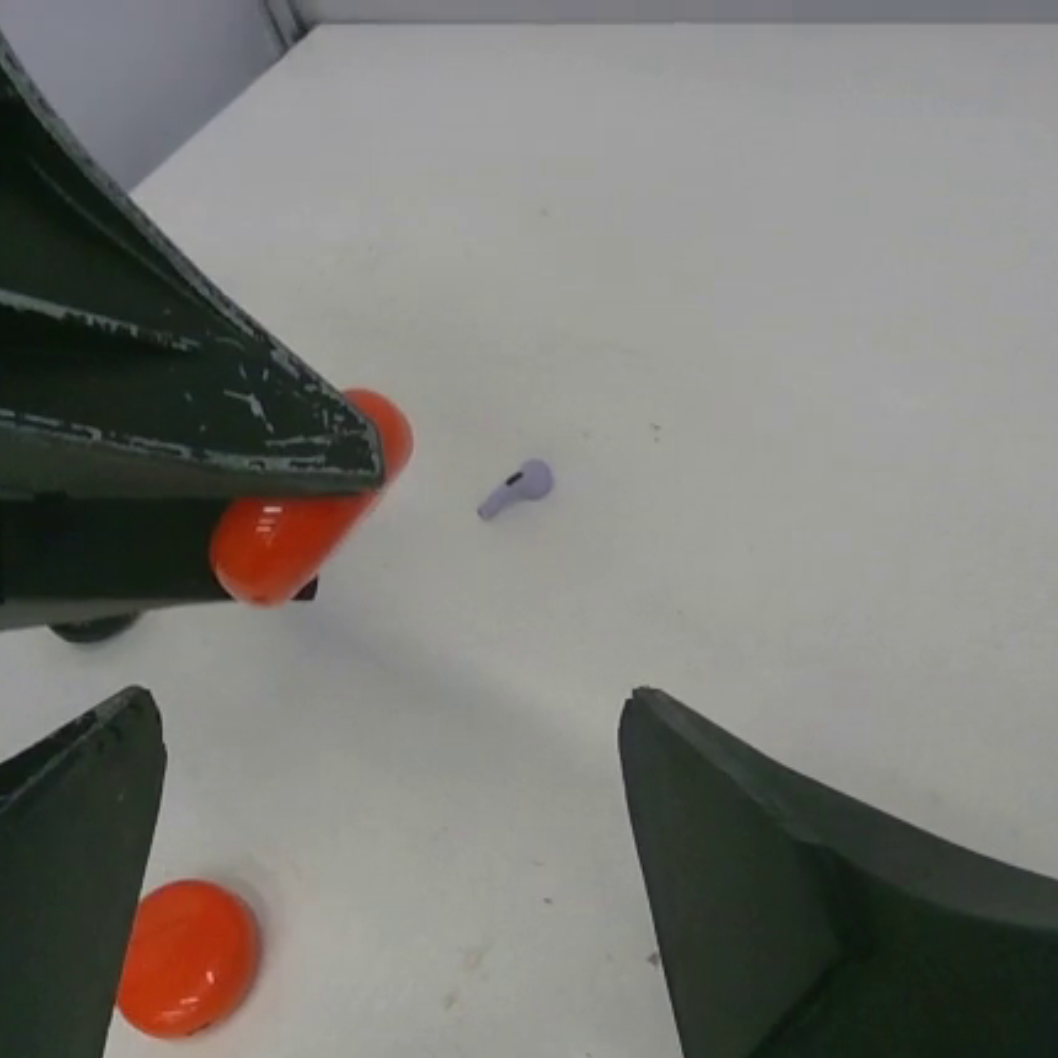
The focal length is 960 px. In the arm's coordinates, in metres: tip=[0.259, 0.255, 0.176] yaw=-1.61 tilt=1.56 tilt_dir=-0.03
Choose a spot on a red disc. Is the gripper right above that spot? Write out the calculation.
Red disc: pixel (193, 953)
Spot straight below the gripper: (600, 997)
Gap right in the image ≈ -0.122 m
Gap up in the image ≈ 0.020 m
Image right, in the arm's axes = (cos(yaw), sin(yaw)) = (cos(-1.61), sin(-1.61)) = (-0.039, -0.999)
Image up, in the arm's axes = (-sin(yaw), cos(yaw)) = (0.999, -0.039)
Move = gap right × image right + gap up × image up = -0.122 × (-0.039, -0.999) + 0.020 × (0.999, -0.039) = (0.025, 0.121) m
Target = tip + move = (0.259, 0.255) + (0.025, 0.121) = (0.284, 0.376) m
Length of the move = √(0.025² + 0.121²) = 0.124 m
Lined up (within 0.02 m)? 0.124 ≥ 0.02, so no
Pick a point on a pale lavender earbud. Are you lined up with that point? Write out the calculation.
Pale lavender earbud: pixel (532, 481)
Spot straight below the gripper: (600, 997)
Gap right in the image ≈ -0.001 m
Gap up in the image ≈ 0.193 m
Image right, in the arm's axes = (cos(yaw), sin(yaw)) = (cos(-1.61), sin(-1.61)) = (-0.039, -0.999)
Image up, in the arm's axes = (-sin(yaw), cos(yaw)) = (0.999, -0.039)
Move = gap right × image right + gap up × image up = -0.001 × (-0.039, -0.999) + 0.193 × (0.999, -0.039) = (0.193, -0.007) m
Target = tip + move = (0.259, 0.255) + (0.193, -0.007) = (0.452, 0.248) m
Length of the move = √(0.193² + (-0.007)²) = 0.193 m
Lined up (within 0.02 m)? 0.193 ≥ 0.02, so no
